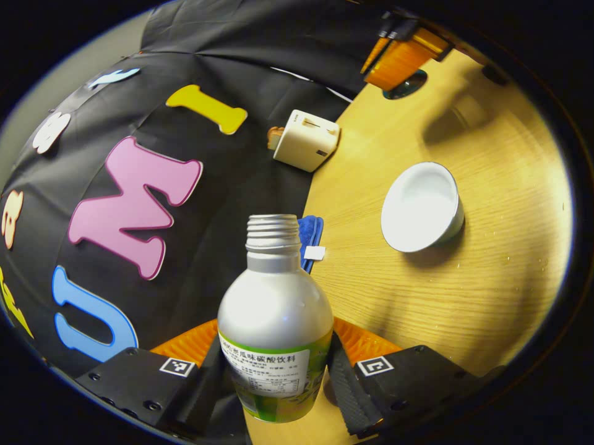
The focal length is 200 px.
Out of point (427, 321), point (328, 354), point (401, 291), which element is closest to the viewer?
point (328, 354)

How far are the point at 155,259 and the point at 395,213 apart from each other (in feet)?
1.450

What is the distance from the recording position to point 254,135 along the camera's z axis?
0.546 m

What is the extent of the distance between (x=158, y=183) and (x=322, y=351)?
0.475m

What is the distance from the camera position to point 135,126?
349 mm

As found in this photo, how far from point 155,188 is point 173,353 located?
1.409ft

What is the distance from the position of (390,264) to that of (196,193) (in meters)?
0.431

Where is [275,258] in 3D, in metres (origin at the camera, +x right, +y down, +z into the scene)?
(-0.010, 0.019, 0.092)

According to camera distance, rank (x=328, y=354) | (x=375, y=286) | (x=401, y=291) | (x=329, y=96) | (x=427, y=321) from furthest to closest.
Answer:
1. (x=329, y=96)
2. (x=375, y=286)
3. (x=401, y=291)
4. (x=427, y=321)
5. (x=328, y=354)

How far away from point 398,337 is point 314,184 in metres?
0.512

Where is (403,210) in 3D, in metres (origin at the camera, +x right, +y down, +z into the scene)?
(0.112, -0.015, 0.187)

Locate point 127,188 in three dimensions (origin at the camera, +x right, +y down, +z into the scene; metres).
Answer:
(-0.389, -0.093, 0.327)

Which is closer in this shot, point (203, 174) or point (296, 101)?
point (203, 174)

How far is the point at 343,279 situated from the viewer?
0.328m

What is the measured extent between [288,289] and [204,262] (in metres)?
0.381

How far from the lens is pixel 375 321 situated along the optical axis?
0.693 feet

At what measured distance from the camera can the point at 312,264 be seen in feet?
1.471

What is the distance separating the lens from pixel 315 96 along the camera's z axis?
1.981 ft

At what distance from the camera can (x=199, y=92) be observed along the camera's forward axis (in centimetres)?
46.7

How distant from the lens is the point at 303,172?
0.611 meters

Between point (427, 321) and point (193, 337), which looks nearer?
point (193, 337)

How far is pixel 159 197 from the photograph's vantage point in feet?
1.207

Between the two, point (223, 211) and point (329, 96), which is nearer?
point (223, 211)
